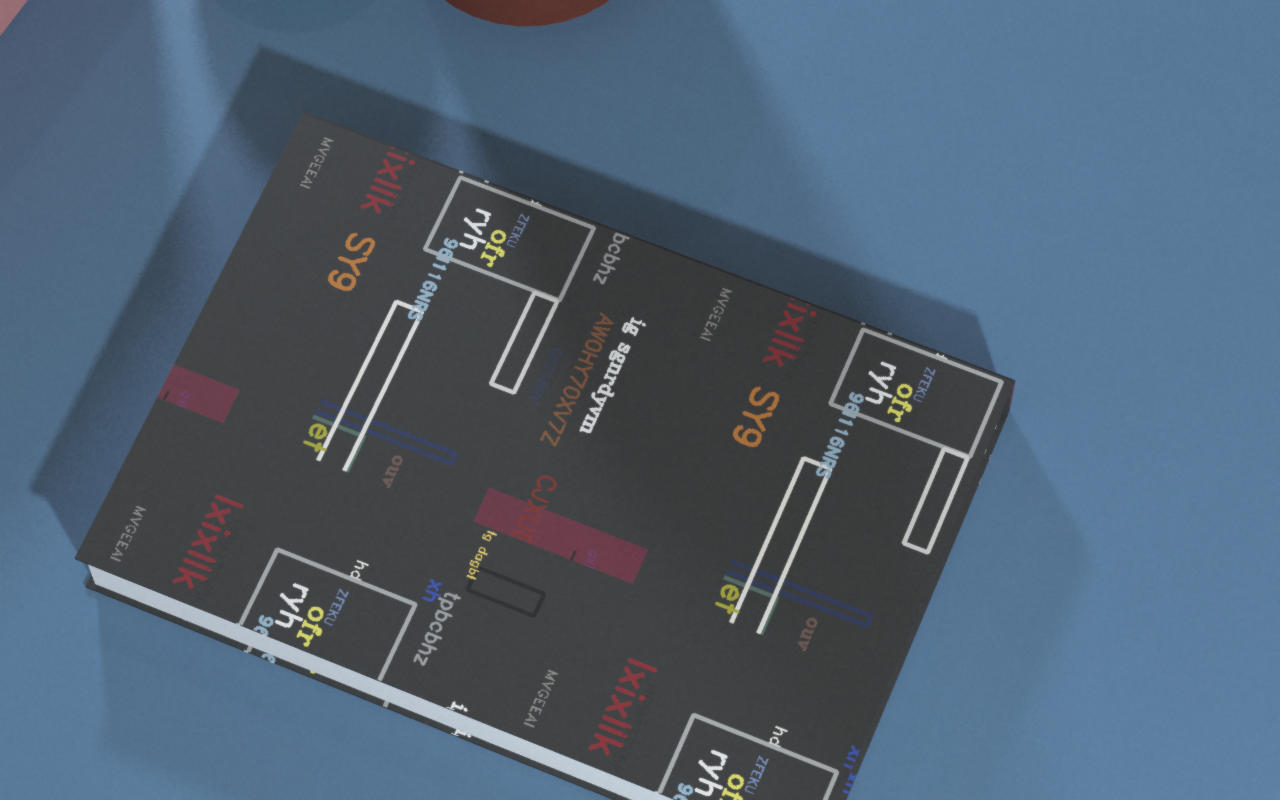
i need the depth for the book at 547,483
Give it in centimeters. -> Maybe 96.5 centimetres.
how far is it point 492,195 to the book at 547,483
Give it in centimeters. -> Around 7.9 centimetres.
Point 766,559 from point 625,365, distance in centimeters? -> Roughly 6.2 centimetres in a straight line.
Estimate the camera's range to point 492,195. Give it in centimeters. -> The depth is 99.7 centimetres.
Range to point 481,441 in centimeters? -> That's 97.0 centimetres.
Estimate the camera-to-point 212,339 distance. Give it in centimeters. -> Roughly 98.1 centimetres from the viewpoint.
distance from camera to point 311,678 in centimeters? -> Approximately 96.7 centimetres.
